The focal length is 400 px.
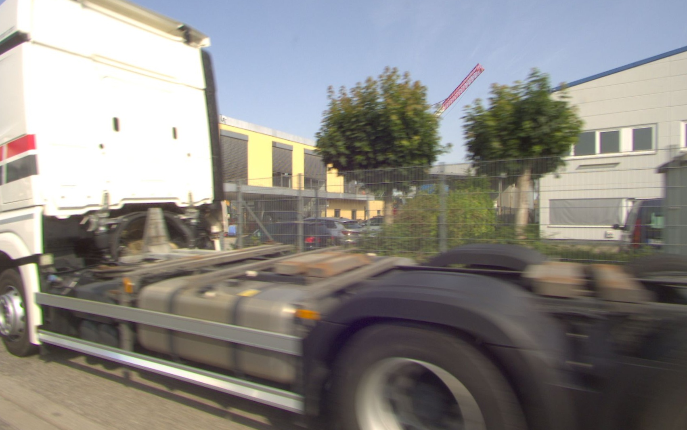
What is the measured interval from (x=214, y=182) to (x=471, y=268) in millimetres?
3676

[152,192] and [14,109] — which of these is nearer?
[14,109]

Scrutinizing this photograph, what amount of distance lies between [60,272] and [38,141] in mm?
1263

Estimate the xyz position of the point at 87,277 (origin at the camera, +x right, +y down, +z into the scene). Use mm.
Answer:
(-2587, 602, 3921)

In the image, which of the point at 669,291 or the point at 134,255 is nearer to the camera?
the point at 669,291

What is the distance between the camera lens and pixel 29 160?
145 inches

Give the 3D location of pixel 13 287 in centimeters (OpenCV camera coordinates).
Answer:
(-364, 77, 425)

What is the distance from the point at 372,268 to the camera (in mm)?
3621

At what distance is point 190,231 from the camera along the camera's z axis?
5179mm

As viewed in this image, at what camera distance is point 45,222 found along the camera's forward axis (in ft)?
12.4

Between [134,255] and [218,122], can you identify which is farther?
[218,122]

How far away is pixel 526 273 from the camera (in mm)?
3301

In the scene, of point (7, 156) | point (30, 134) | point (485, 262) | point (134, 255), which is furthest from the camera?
point (134, 255)

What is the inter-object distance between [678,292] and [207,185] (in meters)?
5.08

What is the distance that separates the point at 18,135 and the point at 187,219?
2027 mm

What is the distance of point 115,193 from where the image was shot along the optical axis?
4.36 m

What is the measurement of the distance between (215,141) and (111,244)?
79.6 inches

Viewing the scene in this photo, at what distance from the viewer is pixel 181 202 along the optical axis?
5.16 m

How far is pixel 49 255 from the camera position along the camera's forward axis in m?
3.84

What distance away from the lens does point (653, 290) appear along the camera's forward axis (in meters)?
2.82

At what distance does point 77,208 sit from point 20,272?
3.01 feet

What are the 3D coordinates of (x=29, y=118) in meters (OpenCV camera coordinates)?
(-3.02, -0.89, 3.72)

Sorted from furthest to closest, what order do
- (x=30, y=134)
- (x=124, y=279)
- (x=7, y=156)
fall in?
(x=7, y=156), (x=30, y=134), (x=124, y=279)
